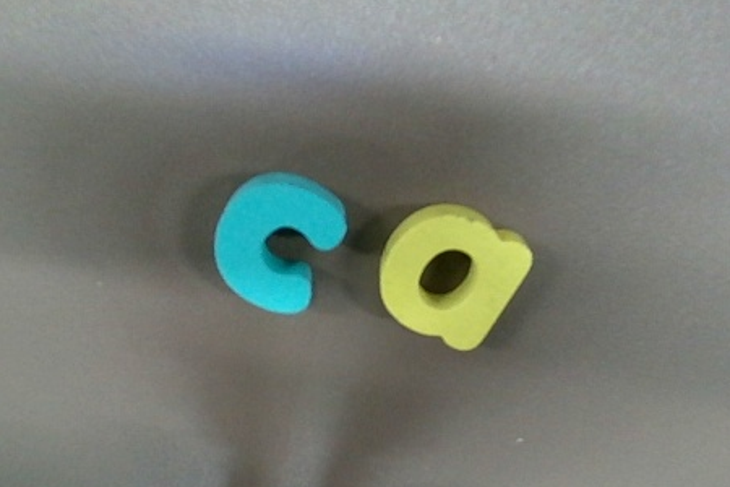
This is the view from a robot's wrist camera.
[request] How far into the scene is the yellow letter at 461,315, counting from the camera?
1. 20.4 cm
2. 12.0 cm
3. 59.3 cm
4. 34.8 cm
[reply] 2
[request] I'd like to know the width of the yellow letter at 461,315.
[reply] 2.6 cm
